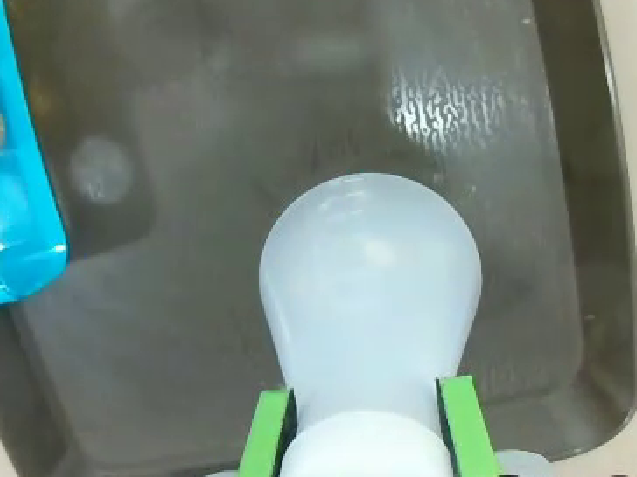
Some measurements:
> Using depth, how far is pixel column 60, row 254 from pixel column 534, row 9?
a: 0.315 m
b: 0.215 m
b: 0.215 m
> Give me the depth of pixel column 60, row 254.
a: 0.134 m
b: 0.249 m
b: 0.249 m
> Pixel column 7, row 285 to pixel column 356, row 411, how far?
a: 0.224 m
b: 0.152 m
c: 0.331 m
d: 0.488 m
b: 0.152 m
